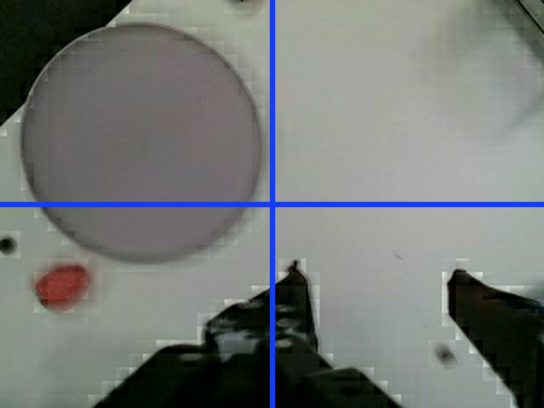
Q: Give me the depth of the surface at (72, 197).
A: The estimated depth of the surface at (72, 197) from the camera is 52.8 centimeters.
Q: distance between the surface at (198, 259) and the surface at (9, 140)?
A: Straight-line distance, the surface at (198, 259) to the surface at (9, 140): 22.7 centimeters.
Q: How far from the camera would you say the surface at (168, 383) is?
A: The distance between the camera and the surface at (168, 383) comes out to 9.4 centimeters.
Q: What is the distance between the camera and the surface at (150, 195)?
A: The camera sees the surface at (150, 195) at a depth of 52.5 centimeters.
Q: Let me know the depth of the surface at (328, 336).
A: In camera coordinates, the surface at (328, 336) has a depth of 53.6 centimeters.
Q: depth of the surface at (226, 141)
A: The z-distance from the camera to the surface at (226, 141) is 52.7 centimeters.
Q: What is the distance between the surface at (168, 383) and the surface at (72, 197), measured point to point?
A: distance from the surface at (168, 383) to the surface at (72, 197) is roughly 47.1 centimeters
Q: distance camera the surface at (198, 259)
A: The distance between the lens and the surface at (198, 259) is 53.6 centimeters.
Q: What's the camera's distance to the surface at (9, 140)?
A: Seen from the camera, the surface at (9, 140) lies at a depth of 54.1 centimeters.
